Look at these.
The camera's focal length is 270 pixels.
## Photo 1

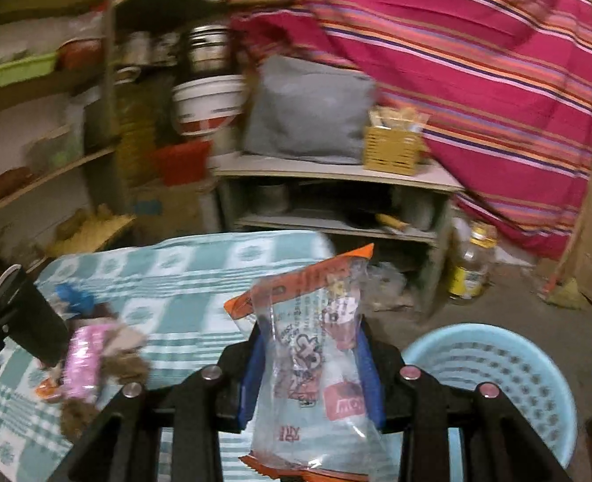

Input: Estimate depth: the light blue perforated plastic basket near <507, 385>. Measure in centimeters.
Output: It's about 25.5 cm away.
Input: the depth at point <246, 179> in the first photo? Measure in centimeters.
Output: Close to 95.6 cm.
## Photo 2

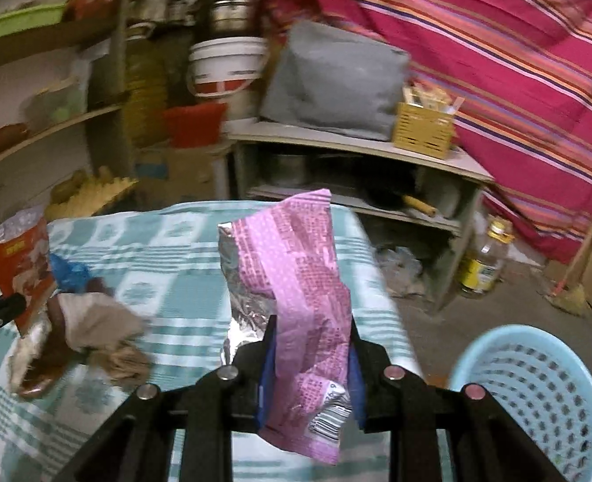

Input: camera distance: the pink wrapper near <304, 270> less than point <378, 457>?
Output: Yes.
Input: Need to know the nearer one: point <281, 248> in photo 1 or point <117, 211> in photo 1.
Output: Point <281, 248> in photo 1, by the look of it.
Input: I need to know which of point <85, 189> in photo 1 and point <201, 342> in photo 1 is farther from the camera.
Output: Probably point <85, 189> in photo 1.
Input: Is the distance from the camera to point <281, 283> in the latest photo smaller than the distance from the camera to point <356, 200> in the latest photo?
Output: Yes.
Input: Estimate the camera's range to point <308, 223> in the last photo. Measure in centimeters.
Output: Close to 12.9 cm.
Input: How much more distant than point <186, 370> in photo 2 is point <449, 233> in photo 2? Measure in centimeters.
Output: Around 56.2 cm, I think.
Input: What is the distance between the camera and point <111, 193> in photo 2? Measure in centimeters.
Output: Approximately 69.1 cm.
